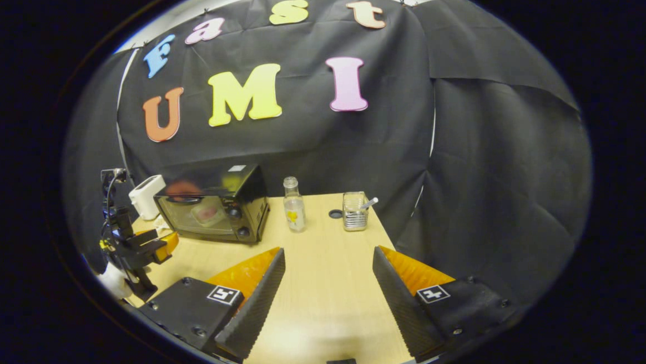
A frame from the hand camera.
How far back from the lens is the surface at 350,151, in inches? 32.3 in
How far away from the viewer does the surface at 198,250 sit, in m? 0.437 m
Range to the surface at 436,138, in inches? 29.9 in
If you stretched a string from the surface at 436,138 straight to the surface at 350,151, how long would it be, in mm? 470 mm
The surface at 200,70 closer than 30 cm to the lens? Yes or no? no
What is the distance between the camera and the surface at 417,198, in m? 0.961 m
